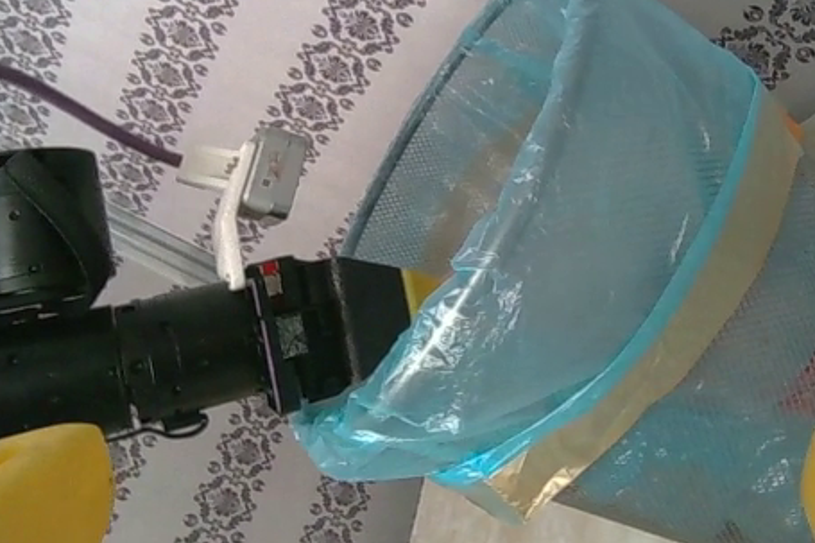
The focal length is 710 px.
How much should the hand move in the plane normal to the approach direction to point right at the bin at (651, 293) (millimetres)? Right: 67mm; down: 63mm
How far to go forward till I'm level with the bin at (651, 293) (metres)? 0.132m
